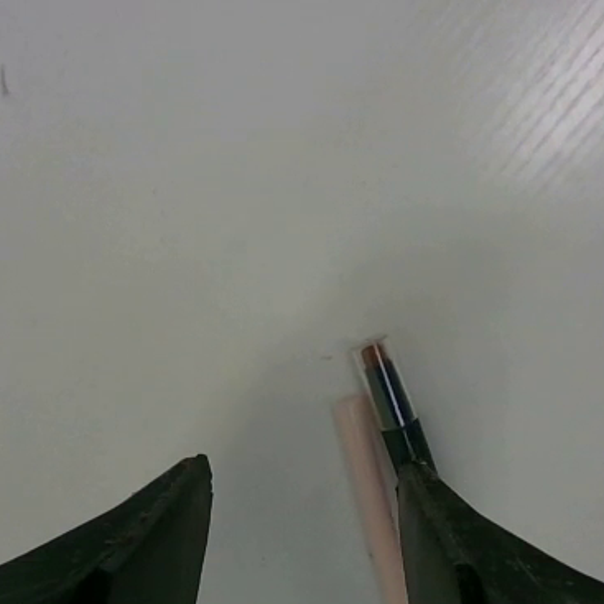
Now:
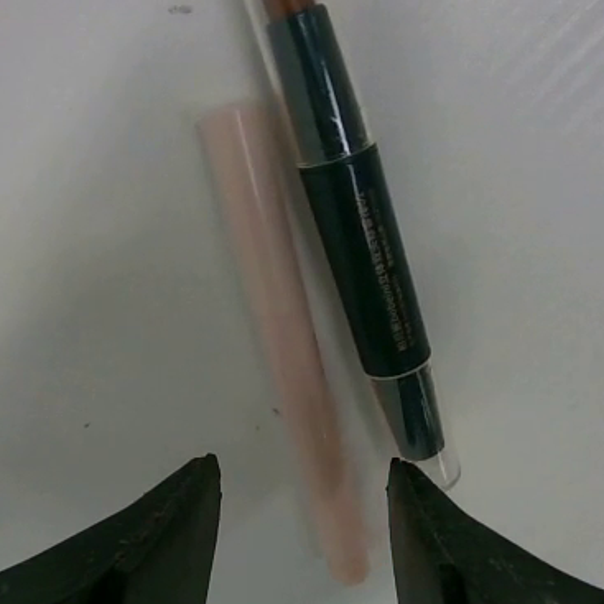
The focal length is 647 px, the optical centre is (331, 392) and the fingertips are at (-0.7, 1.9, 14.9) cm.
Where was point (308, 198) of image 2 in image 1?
[386, 445]
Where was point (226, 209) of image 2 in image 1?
[345, 446]
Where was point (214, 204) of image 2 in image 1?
[340, 444]
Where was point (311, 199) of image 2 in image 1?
[387, 445]
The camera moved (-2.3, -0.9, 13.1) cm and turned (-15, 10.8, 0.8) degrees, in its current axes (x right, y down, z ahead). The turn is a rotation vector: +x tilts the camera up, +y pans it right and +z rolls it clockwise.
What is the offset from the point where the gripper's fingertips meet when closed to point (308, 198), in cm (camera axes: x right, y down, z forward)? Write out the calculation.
Match in image 1: (386, 445)
Lens distortion: small
Without the rotation = (386, 445) rotated by (15, -10.8, -0.8) degrees = (262, 274)
Parallax in y = 274 - 198 = 76 px
Pixels from centre = 274 - 392 = -118 px
Depth = (focal length · move down - pixels from centre · move ahead) / parallax = (647 · (-0.9) - (-118) · 13.1) / 76 = (-582.3 - (-1545.8)) / 76 = 963.5 / 76 = 12.7 cm
Right of the camera = (x - centre x) · depth / focal length = (308 - 331) · 12.7 / 647 = -0.5 cm
Down from the camera = (y - centre y) · depth / focal length = (198 - 392) · 12.7 / 647 = -3.8 cm
From the fingertips = (right, down, depth) - fingertips = (-0.5, -3.8, 12.7) - (-0.7, 1.9, 14.9) = (0.2, -5.7, -2.2) cm
Is that point where the fingertips would close? no
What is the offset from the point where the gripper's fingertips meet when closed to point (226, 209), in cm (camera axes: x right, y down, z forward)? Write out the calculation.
Match in image 1: (345, 446)
Lens distortion: small
Without the rotation = (345, 446) rotated by (15, -10.8, -0.8) degrees = (220, 275)
Parallax in y = 275 - 209 = 66 px
Pixels from centre = 275 - 392 = -117 px
Depth = (focal length · move down - pixels from centre · move ahead) / parallax = (647 · (-0.9) - (-117) · 13.1) / 66 = (-582.3 - (-1532.7)) / 66 = 950.4 / 66 = 14.4 cm
Right of the camera = (x - centre x) · depth / focal length = (226 - 331) · 14.4 / 647 = -2.3 cm
Down from the camera = (y - centre y) · depth / focal length = (209 - 392) · 14.4 / 647 = -4.1 cm
From the fingertips = (right, down, depth) - fingertips = (-2.3, -4.1, 14.4) - (-0.7, 1.9, 14.9) = (-1.6, -6.0, -0.5) cm
Is that point where the fingertips would close? no
